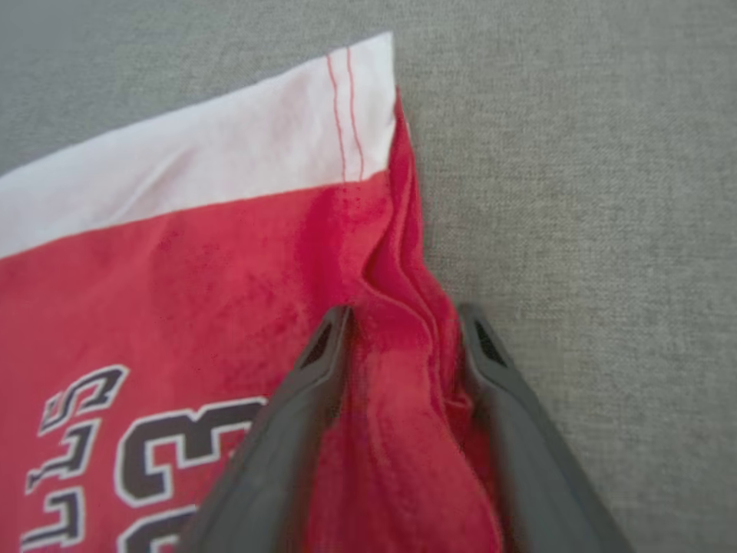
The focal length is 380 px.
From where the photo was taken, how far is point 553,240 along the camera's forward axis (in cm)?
9.1

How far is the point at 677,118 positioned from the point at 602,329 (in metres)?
0.065

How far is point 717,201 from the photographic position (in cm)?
8.3

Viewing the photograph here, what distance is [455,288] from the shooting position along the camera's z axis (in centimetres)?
9.3

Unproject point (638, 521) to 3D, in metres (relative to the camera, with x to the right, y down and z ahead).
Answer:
(0.055, 0.051, 0.071)

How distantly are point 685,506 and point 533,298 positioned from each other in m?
0.053

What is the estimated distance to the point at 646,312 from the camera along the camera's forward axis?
8.1 centimetres

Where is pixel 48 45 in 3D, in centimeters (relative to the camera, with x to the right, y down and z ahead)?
(-13.8, -10.0, 17.2)

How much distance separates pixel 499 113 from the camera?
0.348 feet

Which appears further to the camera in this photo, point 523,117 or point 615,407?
point 523,117

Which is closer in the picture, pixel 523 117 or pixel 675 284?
pixel 675 284

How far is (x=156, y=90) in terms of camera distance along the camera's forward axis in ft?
0.467

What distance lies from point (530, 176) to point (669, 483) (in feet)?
0.256

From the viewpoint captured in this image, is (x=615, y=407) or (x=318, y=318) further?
(x=318, y=318)

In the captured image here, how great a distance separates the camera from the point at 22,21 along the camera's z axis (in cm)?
18.8

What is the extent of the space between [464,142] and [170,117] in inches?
3.87

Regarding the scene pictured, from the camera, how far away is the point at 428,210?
102 millimetres

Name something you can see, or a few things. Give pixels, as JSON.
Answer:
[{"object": "garment", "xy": [156, 269]}]
